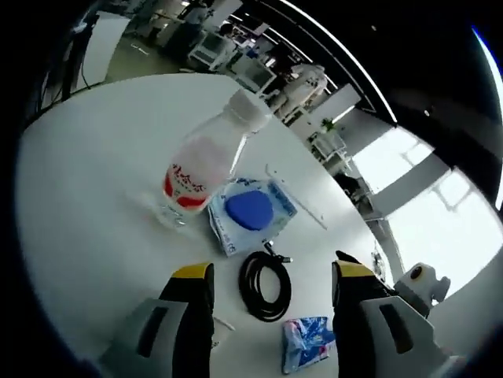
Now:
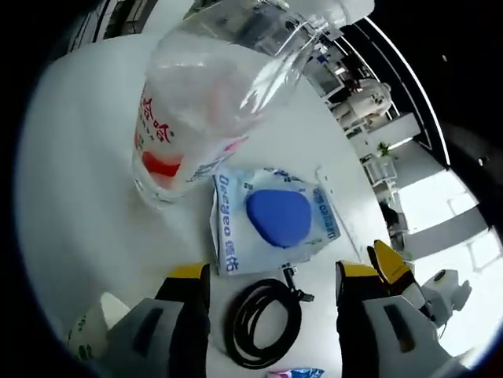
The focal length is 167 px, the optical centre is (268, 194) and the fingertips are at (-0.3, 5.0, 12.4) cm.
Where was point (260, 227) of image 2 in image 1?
[239, 221]
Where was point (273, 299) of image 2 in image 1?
[263, 266]
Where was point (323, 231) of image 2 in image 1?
[284, 212]
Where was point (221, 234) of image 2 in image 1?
[219, 230]
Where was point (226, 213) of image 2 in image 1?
[217, 217]
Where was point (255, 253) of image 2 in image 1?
[241, 237]
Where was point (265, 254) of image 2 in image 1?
[247, 237]
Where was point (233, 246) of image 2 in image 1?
[227, 236]
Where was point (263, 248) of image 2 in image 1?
[245, 233]
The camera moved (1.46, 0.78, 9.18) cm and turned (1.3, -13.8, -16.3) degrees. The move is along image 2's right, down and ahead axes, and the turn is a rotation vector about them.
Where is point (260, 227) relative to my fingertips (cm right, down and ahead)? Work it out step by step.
Match in image 1: (239, 221)
Lens distortion: small
Corrected for the turn = (239, 221) rotated by (-1.3, 13.8, 16.3) degrees = (272, 221)
Disparity in x = 272 - 260 = 12 px
Pixels from centre = 272 - 268 = 4 px
Depth = (focal length · move right - pixels from centre · move ahead) / disparity = (167 · 1.46 - 4 · 9.18) / 12 = (243.82 - 36.72) / 12 = 207.1 / 12 = 17.3 cm
Right of the camera = (x - centre x) · depth / focal length = (260 - 268) · 17.3 / 167 = -0.8 cm
Down from the camera = (y - centre y) · depth / focal length = (227 - 194) · 17.3 / 167 = 3.4 cm
Offset = (right, down, depth) - fingertips = (-0.8, 3.4, 17.3) - (-0.3, 5.0, 12.4) = (-0.5, -1.6, 4.9) cm
Would the fingertips close on that exact spot? no
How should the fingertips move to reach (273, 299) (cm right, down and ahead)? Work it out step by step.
Match in image 1: (263, 266)
Lens distortion: too large to triangulate
Depth ≈ 15.3 cm
Right of the camera ≈ 0.6 cm
Down from the camera ≈ 11.3 cm
Offset = (right, down, depth) - fingertips = (0.6, 11.3, 15.3) - (-0.3, 5.0, 12.4) = (0.9, 6.3, 2.9) cm
Would the fingertips close on that exact spot? no
